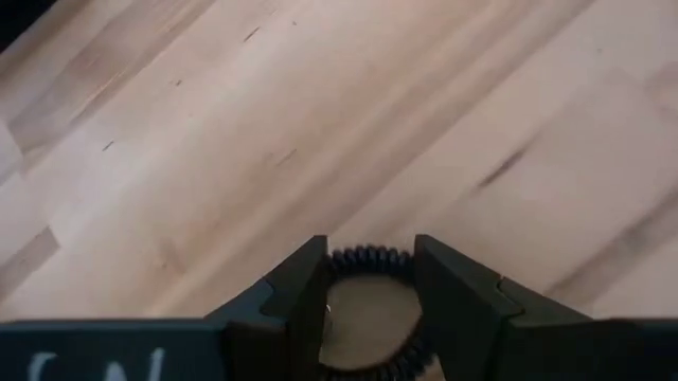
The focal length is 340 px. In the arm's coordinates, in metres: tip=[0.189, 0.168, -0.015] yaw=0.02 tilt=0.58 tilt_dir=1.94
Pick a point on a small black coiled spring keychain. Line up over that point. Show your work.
Small black coiled spring keychain: pixel (369, 260)
Where the gripper would land: (373, 254)
Offset right in the picture ≈ -0.001 m
Offset up in the picture ≈ -0.002 m
Picture right, in the arm's axes = (cos(yaw), sin(yaw)) = (cos(0.02), sin(0.02)) = (1.000, 0.020)
Picture up, in the arm's axes = (-sin(yaw), cos(yaw)) = (-0.020, 1.000)
Move = offset right * picture right + offset up * picture up = -0.001 * (1.000, 0.020) + (-0.002) * (-0.020, 1.000) = (-0.001, -0.002) m
New position = tip + move = (0.189, 0.168) + (-0.001, -0.002) = (0.188, 0.166) m
Length of the move = sqrt((-0.001)^2 + (-0.002)^2) = 0.002 m
Lined up before moving (within 0.02 m)? 0.002 < 0.02, so yes
